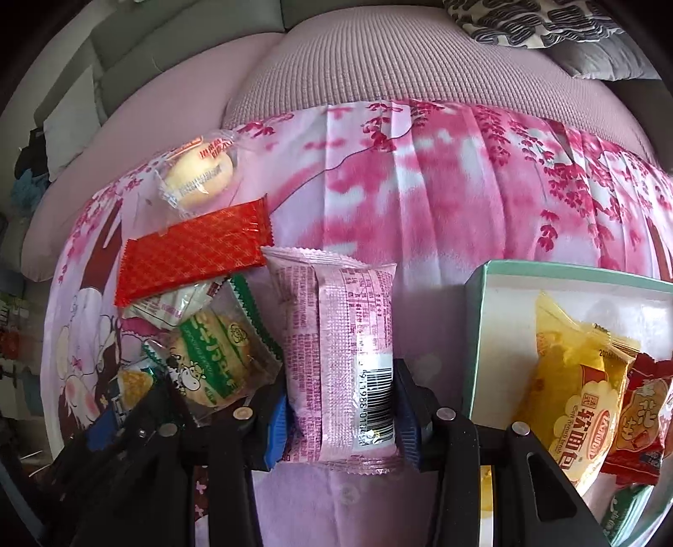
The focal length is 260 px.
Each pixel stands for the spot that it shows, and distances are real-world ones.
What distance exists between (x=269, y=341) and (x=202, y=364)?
38mm

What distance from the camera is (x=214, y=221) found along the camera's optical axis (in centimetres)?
15.2

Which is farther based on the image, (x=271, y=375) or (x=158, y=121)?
(x=158, y=121)

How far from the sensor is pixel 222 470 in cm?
5.1

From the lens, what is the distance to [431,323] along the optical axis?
125mm

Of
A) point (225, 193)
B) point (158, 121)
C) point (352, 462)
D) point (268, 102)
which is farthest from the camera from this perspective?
point (158, 121)

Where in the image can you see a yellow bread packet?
(576, 387)

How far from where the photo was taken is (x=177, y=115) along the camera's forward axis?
26.8 centimetres

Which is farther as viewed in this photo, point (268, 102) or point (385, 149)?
point (268, 102)

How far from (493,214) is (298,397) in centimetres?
14.6

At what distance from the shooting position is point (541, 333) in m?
0.09

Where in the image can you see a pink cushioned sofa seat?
(378, 63)

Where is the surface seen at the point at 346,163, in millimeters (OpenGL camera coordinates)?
(4, 91, -161)

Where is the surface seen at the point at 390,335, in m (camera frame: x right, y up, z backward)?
(0.019, -0.015, -0.101)

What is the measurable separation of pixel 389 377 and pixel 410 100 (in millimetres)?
231

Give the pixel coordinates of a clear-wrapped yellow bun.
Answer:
(197,181)

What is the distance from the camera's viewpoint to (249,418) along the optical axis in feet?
0.24

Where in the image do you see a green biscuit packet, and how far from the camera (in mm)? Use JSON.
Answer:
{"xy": [214, 357], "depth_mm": 117}

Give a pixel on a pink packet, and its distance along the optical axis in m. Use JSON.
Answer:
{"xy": [336, 336], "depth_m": 0.093}

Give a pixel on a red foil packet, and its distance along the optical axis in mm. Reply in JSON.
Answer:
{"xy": [193, 256], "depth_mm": 139}

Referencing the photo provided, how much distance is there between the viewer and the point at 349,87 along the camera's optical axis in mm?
201

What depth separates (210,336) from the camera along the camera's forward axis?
11.8 cm

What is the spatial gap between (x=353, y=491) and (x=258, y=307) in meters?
0.11
